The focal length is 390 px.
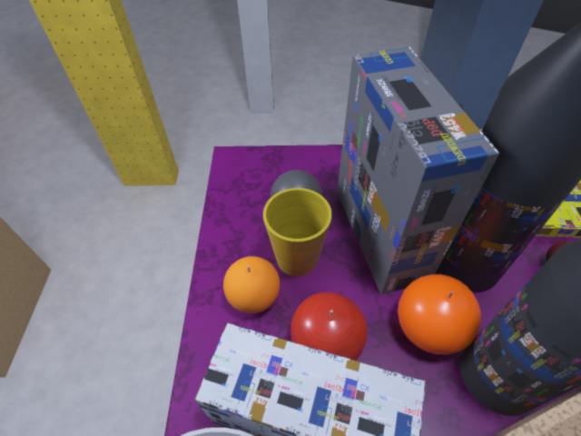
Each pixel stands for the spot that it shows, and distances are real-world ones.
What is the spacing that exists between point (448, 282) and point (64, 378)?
133.0cm

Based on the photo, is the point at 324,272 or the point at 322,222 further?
the point at 324,272

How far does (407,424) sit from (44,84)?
105.83 inches

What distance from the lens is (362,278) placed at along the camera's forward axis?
1.543 feet

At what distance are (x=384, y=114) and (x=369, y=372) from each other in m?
0.218

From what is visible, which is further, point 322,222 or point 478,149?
point 322,222

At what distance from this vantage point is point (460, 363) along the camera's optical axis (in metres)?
0.405

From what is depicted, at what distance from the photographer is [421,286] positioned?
390mm

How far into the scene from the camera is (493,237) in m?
0.375

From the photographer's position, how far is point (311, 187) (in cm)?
48.2

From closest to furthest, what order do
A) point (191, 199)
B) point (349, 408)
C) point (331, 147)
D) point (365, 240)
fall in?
point (349, 408) → point (365, 240) → point (331, 147) → point (191, 199)

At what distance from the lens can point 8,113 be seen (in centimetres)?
213.2

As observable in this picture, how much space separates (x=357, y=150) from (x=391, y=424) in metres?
0.270

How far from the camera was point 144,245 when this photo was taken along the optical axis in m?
1.585

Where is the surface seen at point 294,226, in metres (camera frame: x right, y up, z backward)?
(0.005, -0.010, -0.480)

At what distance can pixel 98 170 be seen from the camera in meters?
1.854

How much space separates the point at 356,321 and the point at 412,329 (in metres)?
0.059

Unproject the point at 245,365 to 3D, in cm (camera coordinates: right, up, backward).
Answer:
(-3.7, -12.0, -32.0)

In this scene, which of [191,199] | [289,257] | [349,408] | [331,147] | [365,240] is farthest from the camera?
[191,199]

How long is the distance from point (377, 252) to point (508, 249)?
0.423ft

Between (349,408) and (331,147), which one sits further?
(331,147)

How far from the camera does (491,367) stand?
34.2 cm

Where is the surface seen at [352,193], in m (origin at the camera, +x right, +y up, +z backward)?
(0.076, 0.030, -0.484)
